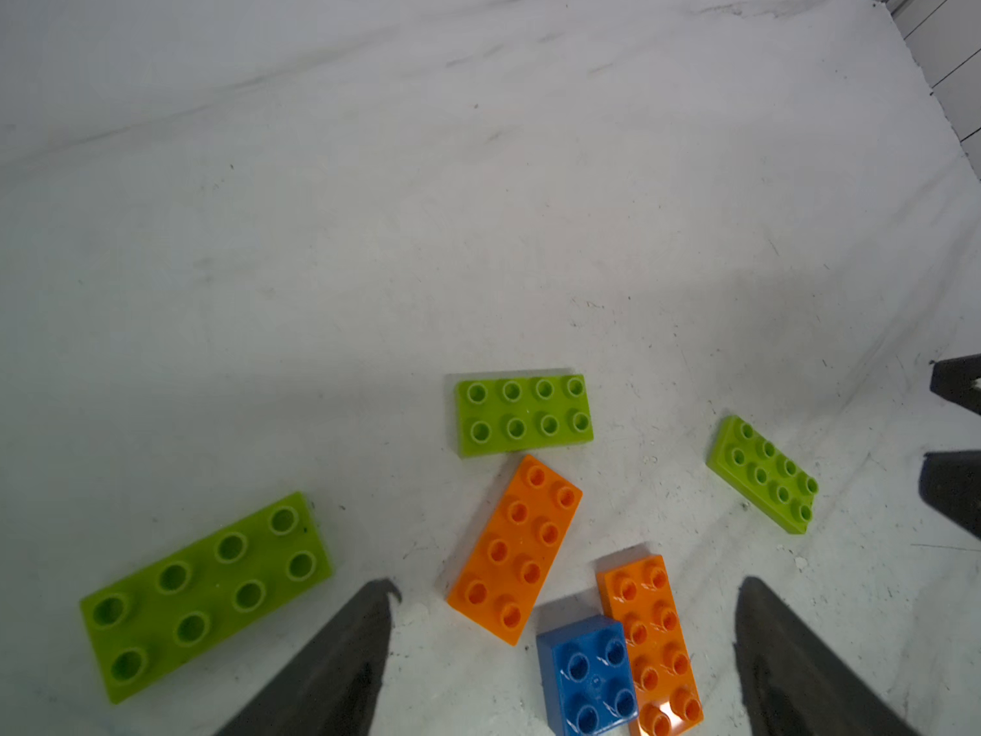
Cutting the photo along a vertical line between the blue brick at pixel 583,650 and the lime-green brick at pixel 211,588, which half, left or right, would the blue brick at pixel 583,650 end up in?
right

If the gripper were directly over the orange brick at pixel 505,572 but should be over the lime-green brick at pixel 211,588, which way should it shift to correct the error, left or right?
left

